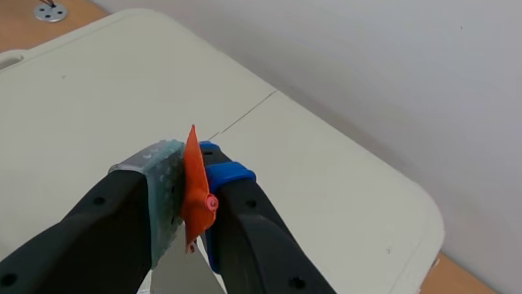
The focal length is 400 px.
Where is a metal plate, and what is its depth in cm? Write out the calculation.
Position in the image: (47, 12)
Endpoints: (34, 11), (67, 14)
Apparent size = sqrt((67 - 34)**2 + (14 - 11)**2) = 33 px
Physical size ~ 7.5 cm
Depth = focal length * physical size / apparent size = 400 * 7.5 / 33 = 90.9 cm
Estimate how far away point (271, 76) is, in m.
0.73
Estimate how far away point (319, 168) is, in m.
0.48
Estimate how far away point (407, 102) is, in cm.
58.3
